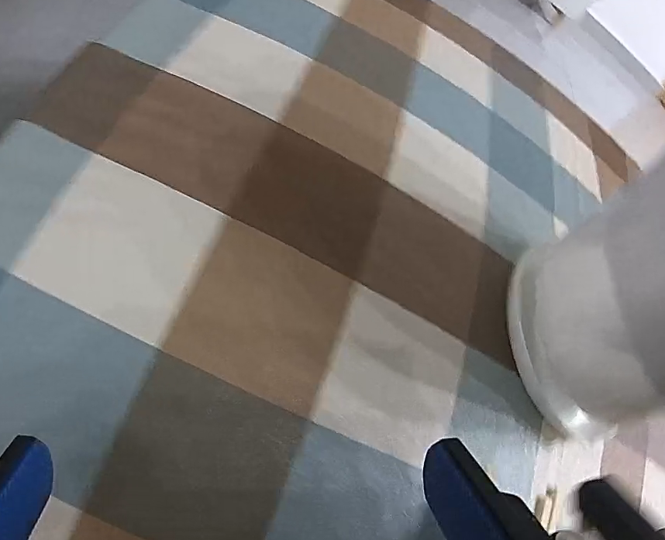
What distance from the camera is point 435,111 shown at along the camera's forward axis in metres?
0.29

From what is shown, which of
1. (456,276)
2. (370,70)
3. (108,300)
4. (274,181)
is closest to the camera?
(108,300)

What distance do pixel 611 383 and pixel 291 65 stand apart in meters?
0.22

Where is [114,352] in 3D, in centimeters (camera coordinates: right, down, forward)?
(-7.4, 2.8, 15.0)

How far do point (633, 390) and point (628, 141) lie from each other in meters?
1.65

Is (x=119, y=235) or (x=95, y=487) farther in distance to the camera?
(x=119, y=235)

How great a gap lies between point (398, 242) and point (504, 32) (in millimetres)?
1382

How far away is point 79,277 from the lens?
15.4cm

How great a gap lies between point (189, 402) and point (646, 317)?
0.576 ft

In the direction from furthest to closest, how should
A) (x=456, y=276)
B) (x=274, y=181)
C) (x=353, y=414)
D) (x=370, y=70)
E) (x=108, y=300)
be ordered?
(x=370, y=70) > (x=456, y=276) > (x=274, y=181) > (x=353, y=414) > (x=108, y=300)

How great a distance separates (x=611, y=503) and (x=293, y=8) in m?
0.32

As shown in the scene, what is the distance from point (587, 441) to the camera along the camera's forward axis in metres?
0.22

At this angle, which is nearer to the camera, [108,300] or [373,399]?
[108,300]

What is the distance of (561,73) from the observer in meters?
1.35

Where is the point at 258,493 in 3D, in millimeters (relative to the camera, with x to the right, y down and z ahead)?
(-24, 77, 151)

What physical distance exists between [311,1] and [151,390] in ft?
0.88

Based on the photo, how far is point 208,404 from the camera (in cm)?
15.7

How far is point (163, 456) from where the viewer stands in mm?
143

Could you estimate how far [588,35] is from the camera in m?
1.81

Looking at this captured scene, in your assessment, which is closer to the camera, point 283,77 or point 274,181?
point 274,181

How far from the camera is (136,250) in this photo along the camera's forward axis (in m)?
0.17

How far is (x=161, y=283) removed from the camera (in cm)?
16.7

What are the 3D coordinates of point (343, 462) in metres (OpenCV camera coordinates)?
(0.006, 0.072, 0.170)
